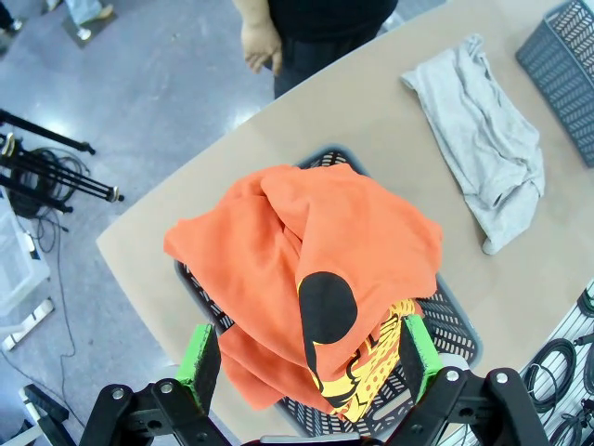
Query: What is the Euclidean distance between the point at x=403, y=290 and the point at x=213, y=216? (in cm)
Result: 17.7 centimetres
Query: What's the depth of the point at x=389, y=370 in this frame? (in cm)
Result: 31.1 centimetres
Query: From the camera, how far is the point at x=402, y=400? (in cm)
Result: 42.6 centimetres
Query: Looking at this photo, would you say the point at x=185, y=379 is nearer to the camera than the point at x=403, y=290?
Result: Yes
Query: What distance is the point at x=213, y=216 from the camera at? (in cm)
Result: 29.6 centimetres
